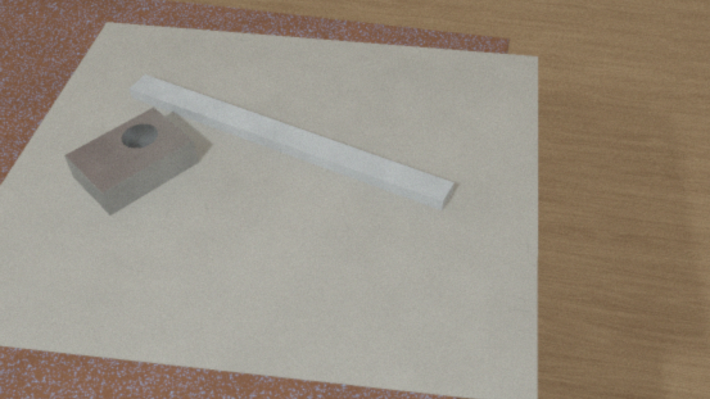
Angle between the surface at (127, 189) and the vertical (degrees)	0 degrees
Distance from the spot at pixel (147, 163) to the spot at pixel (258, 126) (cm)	9 centimetres
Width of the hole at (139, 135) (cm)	3 centimetres
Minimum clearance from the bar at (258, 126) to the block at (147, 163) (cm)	2 centimetres
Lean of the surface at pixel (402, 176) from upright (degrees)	90 degrees
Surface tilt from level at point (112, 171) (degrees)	0 degrees
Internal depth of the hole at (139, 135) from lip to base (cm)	2 centimetres
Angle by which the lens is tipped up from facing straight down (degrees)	42 degrees
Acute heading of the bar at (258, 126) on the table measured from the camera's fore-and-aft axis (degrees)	59 degrees
